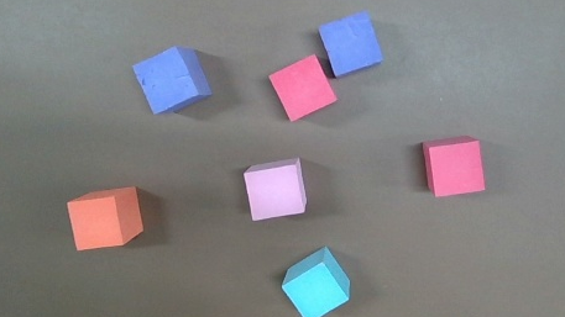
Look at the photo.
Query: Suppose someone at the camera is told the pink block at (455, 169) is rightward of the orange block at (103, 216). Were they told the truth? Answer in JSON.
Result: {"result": "yes"}
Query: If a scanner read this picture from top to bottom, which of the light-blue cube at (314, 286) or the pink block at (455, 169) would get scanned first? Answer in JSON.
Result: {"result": "the pink block"}
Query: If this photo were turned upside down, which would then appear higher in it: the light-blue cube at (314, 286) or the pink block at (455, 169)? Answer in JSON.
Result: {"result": "the light-blue cube"}
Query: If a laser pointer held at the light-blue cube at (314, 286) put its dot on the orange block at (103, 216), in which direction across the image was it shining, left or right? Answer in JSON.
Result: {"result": "left"}
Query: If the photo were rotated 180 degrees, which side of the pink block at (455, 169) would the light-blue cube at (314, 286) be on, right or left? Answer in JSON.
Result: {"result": "right"}
